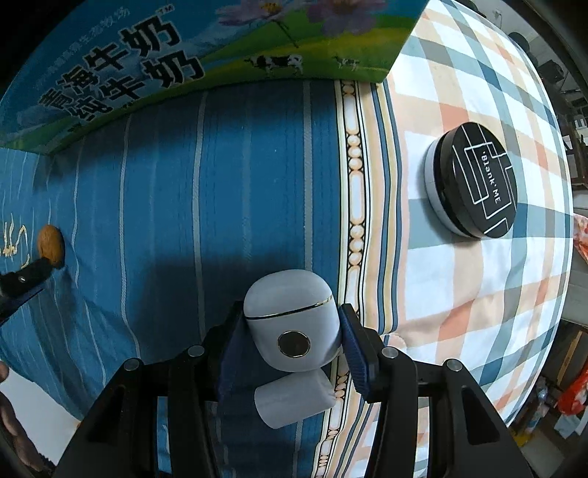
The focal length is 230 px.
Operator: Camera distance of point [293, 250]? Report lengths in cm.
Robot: 12
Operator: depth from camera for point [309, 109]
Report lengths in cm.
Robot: 11
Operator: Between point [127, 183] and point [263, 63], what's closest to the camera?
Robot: point [263, 63]
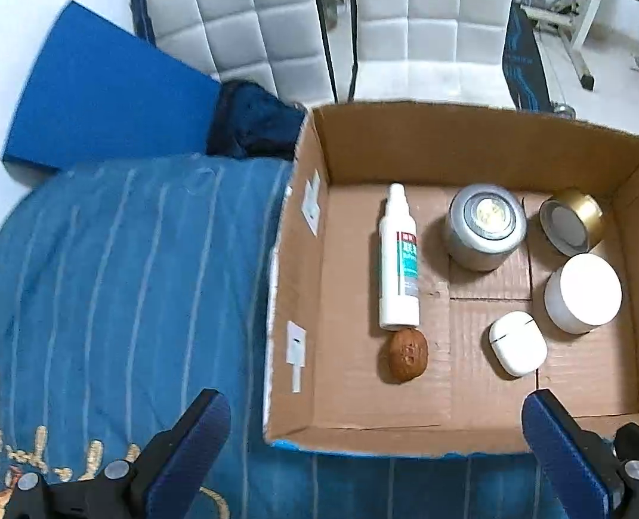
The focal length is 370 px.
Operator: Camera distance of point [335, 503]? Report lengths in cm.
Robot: 26
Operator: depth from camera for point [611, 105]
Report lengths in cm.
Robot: 120
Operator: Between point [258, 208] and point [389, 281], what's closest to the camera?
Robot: point [389, 281]
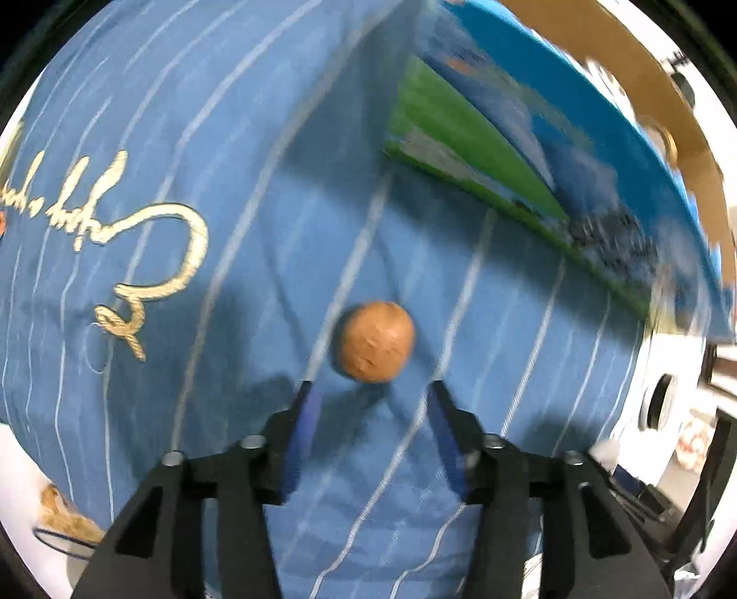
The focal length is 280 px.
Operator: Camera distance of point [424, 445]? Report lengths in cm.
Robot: 15
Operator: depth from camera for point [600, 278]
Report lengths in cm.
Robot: 17
